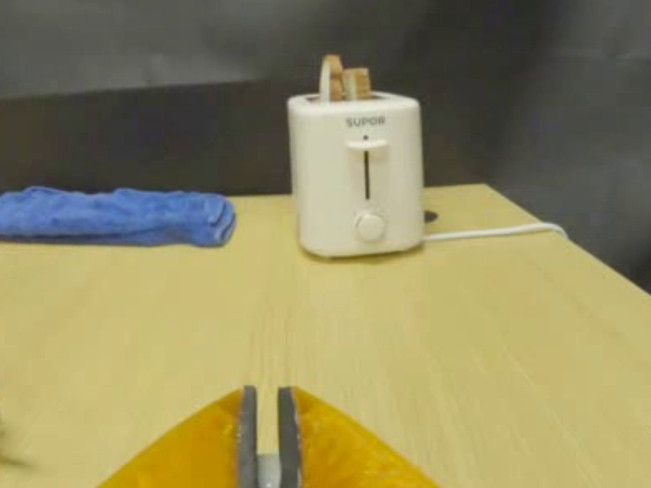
> Depth reading at the surface at x=467, y=264? [centimetres]
The camera is 48.4 cm from the surface at x=467, y=264.
> nearer the camera? the surface at x=538, y=296 or the surface at x=175, y=15
That would be the surface at x=538, y=296.
> Which is closer to where the photo was taken from, the surface at x=12, y=117 or the surface at x=318, y=239?
That would be the surface at x=318, y=239.
> Can you tell if the surface at x=587, y=131 is more than 43 cm away from the camera? Return a boolean.
True
> Camera-to-surface at x=205, y=128 range? [centimetres]
About 71.5 cm from the camera.
> What distance separates the surface at x=538, y=296 from the surface at x=318, y=239? [centimetres]
approx 21.8 cm
